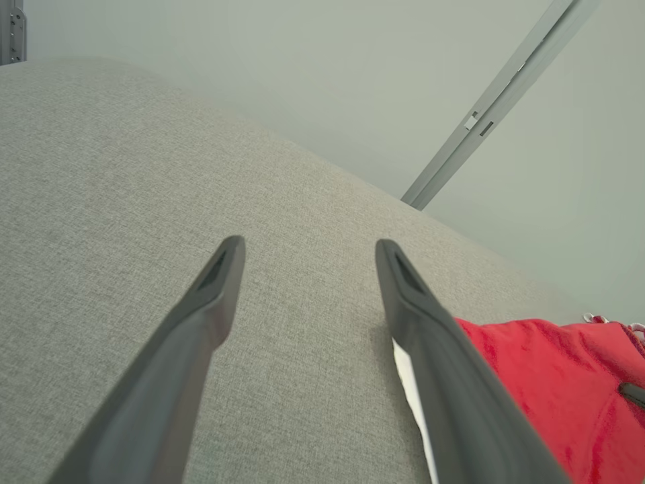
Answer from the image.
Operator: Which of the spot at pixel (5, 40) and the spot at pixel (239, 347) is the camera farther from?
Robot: The spot at pixel (5, 40) is more distant.
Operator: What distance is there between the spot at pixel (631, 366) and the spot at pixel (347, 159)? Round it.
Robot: roughly 60 centimetres
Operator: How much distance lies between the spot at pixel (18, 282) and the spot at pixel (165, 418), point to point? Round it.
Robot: Looks like 17 centimetres.
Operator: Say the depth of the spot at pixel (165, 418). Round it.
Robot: About 6 centimetres from the camera.
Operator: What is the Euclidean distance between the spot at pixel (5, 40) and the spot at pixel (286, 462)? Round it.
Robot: It's about 100 centimetres.
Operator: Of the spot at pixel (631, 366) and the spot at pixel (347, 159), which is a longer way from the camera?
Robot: The more distant is the spot at pixel (347, 159).
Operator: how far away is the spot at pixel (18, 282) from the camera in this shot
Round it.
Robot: 16 centimetres, roughly.
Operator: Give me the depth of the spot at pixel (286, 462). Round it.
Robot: Looks like 17 centimetres.
